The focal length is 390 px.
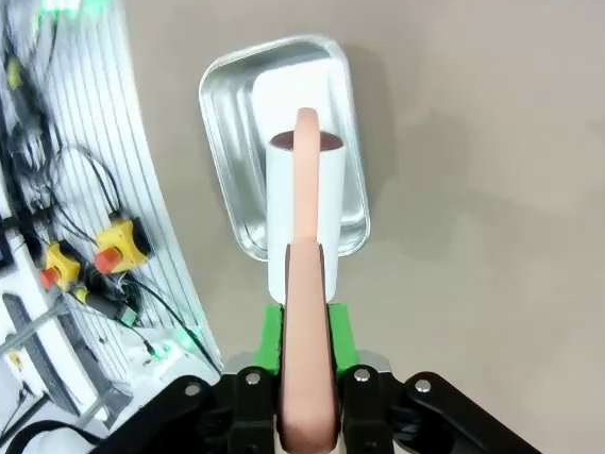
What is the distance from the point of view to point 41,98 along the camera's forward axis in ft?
2.082

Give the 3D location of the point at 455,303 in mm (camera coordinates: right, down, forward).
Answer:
(161, 81, 380)

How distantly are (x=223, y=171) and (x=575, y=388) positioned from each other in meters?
0.486

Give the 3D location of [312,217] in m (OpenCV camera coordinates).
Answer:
(0.005, -0.005, 0.190)

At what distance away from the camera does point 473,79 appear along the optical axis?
0.989ft

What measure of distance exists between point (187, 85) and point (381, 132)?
0.208 meters

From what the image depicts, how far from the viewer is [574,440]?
39.1cm

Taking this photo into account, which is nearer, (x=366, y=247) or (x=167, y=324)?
(x=366, y=247)

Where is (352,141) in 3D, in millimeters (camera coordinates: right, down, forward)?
(41, -70, 309)

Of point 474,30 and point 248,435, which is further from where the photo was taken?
point 474,30

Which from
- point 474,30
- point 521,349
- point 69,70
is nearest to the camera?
point 474,30

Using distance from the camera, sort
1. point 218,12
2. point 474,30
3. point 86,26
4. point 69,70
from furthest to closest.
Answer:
1. point 69,70
2. point 86,26
3. point 218,12
4. point 474,30

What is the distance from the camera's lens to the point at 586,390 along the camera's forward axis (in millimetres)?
363

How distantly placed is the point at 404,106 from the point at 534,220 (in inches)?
6.56

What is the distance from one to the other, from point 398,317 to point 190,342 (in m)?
0.469

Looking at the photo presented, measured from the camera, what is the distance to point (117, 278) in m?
0.698

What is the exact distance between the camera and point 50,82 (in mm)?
615

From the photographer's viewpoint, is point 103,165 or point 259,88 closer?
point 259,88

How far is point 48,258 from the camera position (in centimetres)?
70.2

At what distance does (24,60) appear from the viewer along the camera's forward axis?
0.603 metres

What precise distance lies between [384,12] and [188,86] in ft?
0.699

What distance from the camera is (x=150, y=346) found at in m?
0.702

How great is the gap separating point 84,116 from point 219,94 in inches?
17.06
